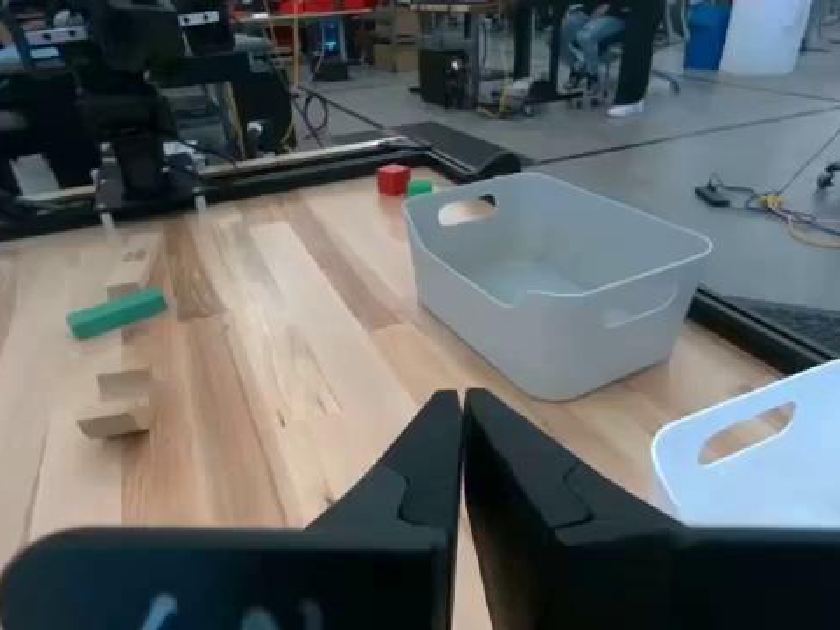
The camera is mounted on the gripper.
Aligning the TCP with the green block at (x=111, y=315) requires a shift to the left.
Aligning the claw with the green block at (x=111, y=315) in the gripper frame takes 24.8 cm to the left and 10.2 cm down.
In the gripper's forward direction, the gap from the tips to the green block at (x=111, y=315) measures 32.6 cm.
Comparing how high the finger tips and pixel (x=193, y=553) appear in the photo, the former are higher.
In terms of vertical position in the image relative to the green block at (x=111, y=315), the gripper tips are further down.
